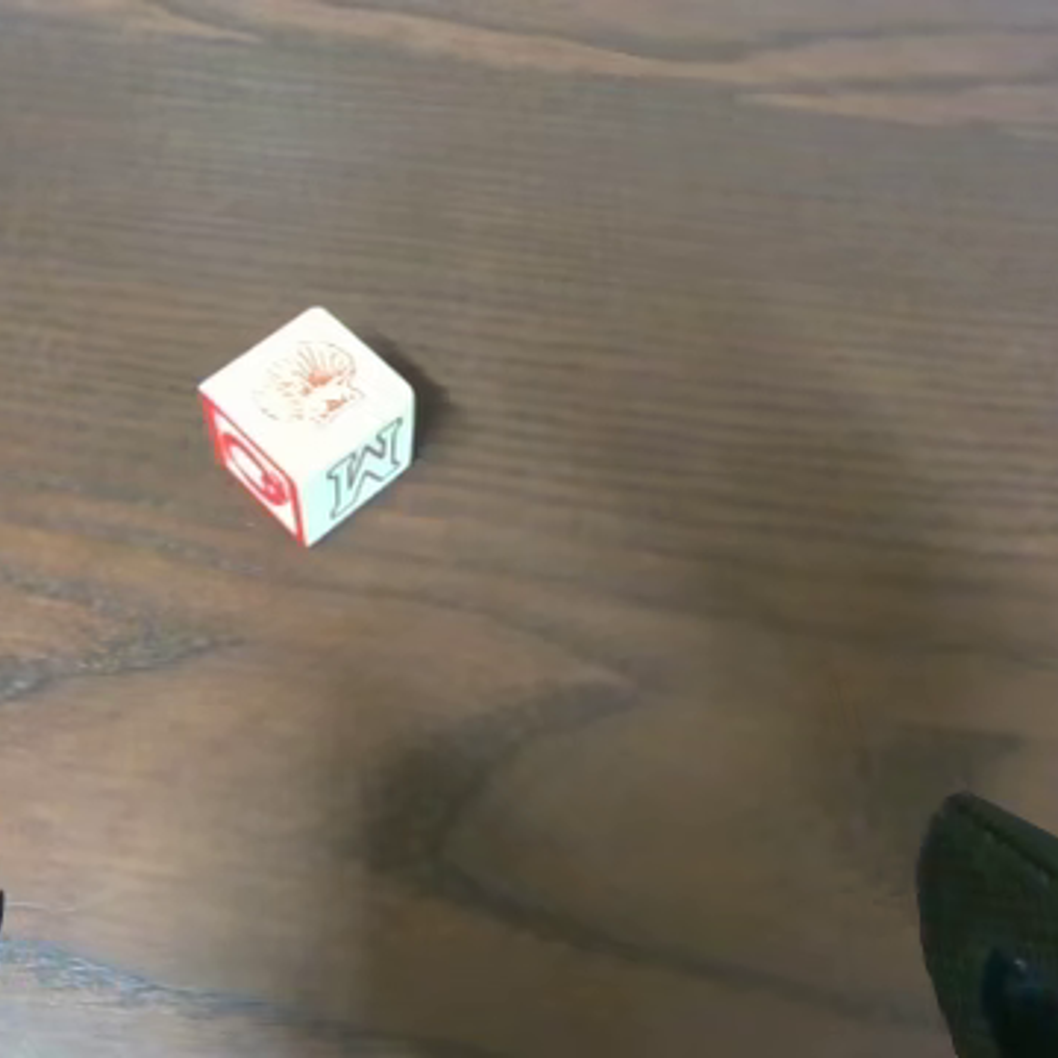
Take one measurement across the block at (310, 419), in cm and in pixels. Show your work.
Physical size ≈ 3.9 cm
Edges: (245, 354), (380, 489)
Size in pixels = sqrt((380 - 245)^2 + (489 - 354)^2) = 191 px
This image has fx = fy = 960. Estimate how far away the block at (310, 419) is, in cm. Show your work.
Depth = focal length * physical size / size in pixels = 960 * 3.9 / 191 = 19.6 cm
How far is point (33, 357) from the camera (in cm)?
21.9
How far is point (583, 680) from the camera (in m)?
0.191
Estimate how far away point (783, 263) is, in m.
0.244
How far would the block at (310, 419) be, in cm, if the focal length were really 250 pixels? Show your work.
Depth = focal length * physical size / size in pixels = 250 * 3.9 / 191 = 5.1 cm
